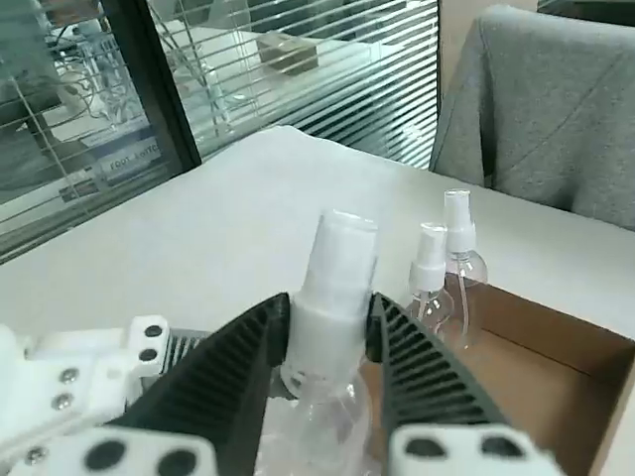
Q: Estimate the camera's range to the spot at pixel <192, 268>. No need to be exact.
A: 52 cm
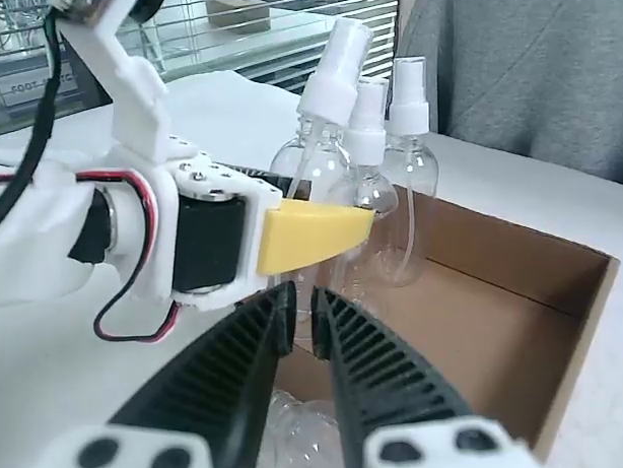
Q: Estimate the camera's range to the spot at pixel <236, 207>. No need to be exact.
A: 16 cm
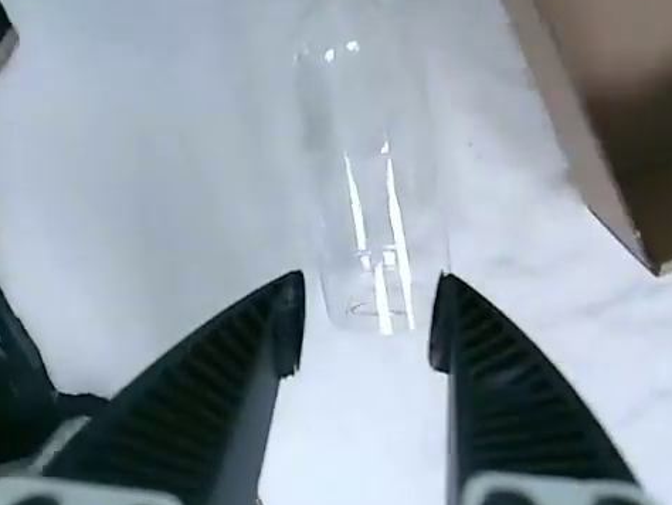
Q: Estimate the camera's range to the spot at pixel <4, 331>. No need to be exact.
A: 23 cm
